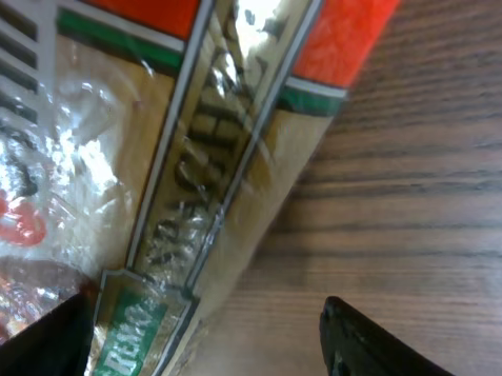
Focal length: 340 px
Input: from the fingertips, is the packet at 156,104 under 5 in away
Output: Yep
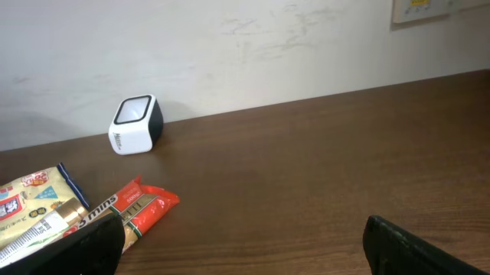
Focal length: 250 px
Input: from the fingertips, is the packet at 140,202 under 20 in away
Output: Yep
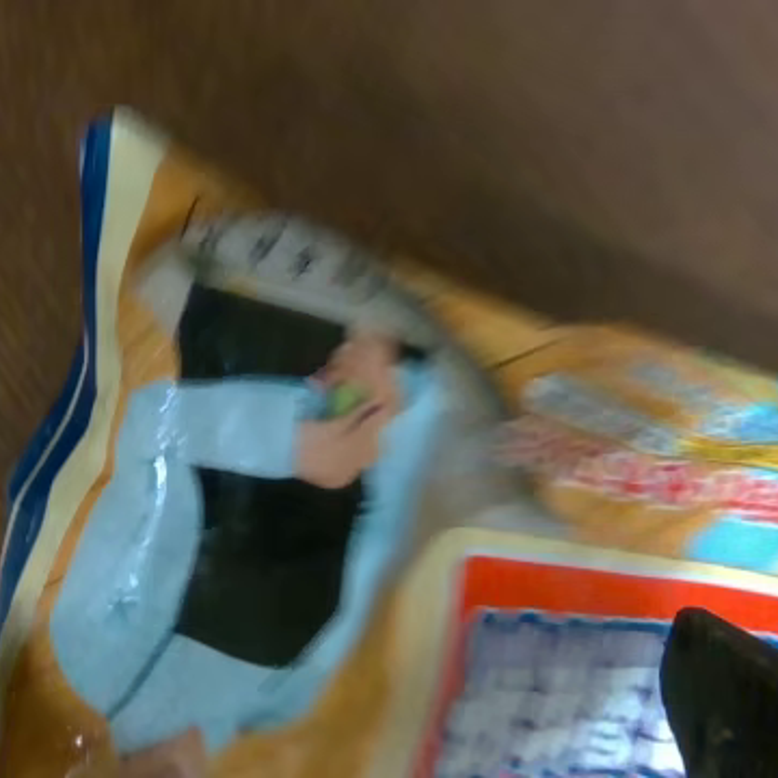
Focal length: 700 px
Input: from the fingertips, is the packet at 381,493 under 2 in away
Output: Yep
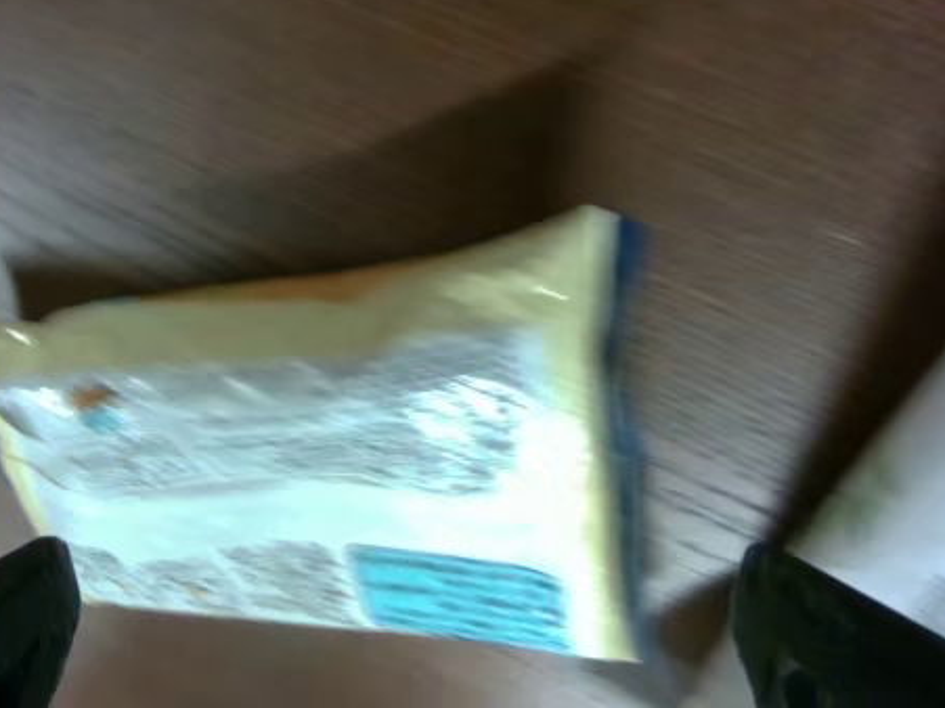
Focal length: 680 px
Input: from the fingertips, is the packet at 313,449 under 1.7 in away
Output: Nope
